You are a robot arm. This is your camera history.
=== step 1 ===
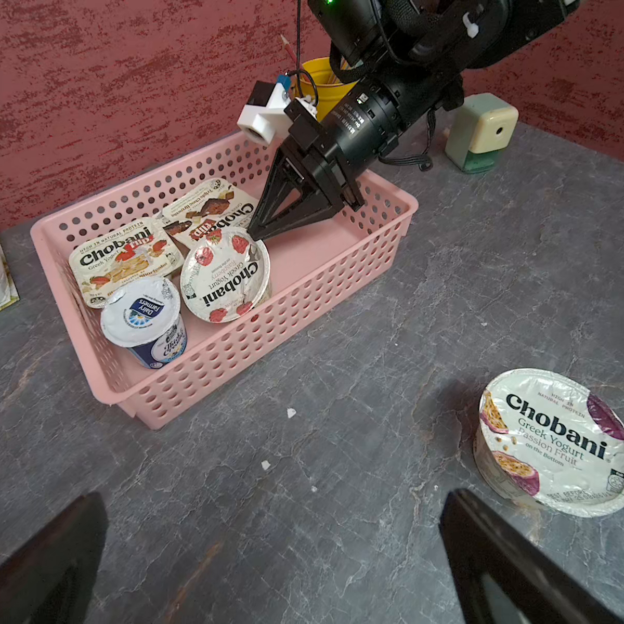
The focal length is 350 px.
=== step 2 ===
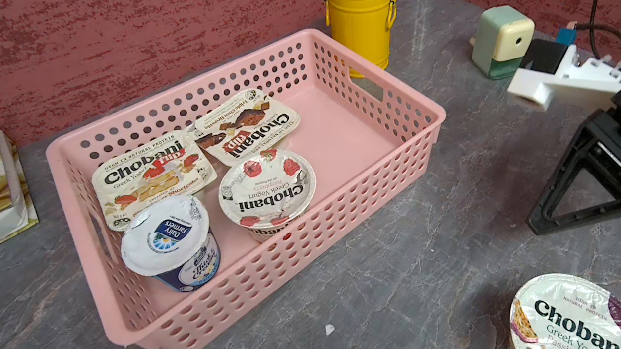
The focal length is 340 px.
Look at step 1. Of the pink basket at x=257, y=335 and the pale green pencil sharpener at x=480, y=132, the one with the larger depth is the pale green pencil sharpener.
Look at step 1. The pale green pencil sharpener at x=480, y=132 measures 7.9 centimetres across.
